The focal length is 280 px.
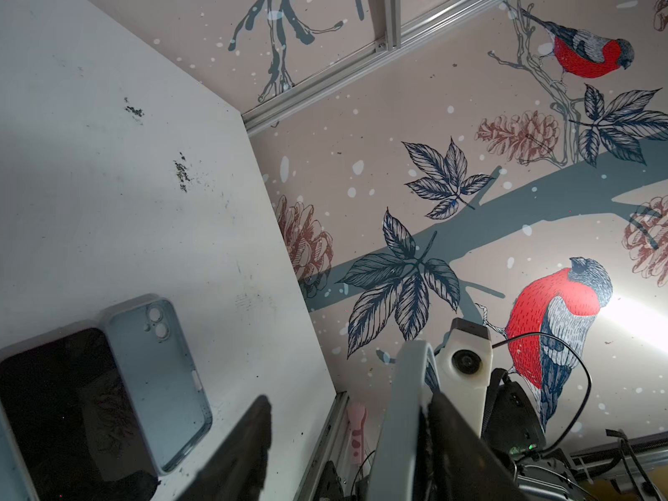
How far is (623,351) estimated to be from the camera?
0.584 m

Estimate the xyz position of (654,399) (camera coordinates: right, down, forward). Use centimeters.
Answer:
(70.0, 30.4, 58.2)

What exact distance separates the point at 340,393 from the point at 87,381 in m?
0.623

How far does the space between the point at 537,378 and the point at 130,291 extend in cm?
79.2

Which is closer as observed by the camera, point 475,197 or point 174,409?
point 174,409

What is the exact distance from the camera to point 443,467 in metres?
0.078

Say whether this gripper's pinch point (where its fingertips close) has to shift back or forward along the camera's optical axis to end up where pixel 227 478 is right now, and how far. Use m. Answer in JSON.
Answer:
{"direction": "back", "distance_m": 0.030}

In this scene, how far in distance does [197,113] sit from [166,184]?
204 millimetres

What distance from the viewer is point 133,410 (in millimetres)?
264

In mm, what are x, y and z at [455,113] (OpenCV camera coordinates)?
(288, -302, 643)

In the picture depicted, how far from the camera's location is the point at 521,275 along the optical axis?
61.9cm

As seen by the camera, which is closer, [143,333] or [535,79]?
[143,333]

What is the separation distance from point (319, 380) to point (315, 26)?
27.78 inches

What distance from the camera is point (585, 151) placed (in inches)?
22.45

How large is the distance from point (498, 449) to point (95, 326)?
0.386 metres

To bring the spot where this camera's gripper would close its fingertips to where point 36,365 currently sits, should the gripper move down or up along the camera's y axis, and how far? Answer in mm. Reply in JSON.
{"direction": "down", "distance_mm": 27}

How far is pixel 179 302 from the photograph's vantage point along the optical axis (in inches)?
14.10

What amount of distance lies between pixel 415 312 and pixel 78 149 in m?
0.652

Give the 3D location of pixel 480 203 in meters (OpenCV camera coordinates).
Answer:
(0.341, -0.103, 0.633)

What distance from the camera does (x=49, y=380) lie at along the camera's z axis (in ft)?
0.717

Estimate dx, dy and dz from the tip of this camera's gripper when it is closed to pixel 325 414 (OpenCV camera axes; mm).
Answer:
(-21, 275, 511)

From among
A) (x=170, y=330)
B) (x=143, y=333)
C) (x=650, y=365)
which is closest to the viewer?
(x=143, y=333)

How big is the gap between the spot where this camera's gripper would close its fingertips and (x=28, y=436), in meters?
0.241

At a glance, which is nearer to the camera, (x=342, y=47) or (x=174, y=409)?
(x=174, y=409)

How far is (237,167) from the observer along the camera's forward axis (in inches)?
24.23

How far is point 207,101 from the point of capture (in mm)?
585

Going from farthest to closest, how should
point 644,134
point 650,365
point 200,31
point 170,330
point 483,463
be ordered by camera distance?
1. point 650,365
2. point 644,134
3. point 200,31
4. point 170,330
5. point 483,463
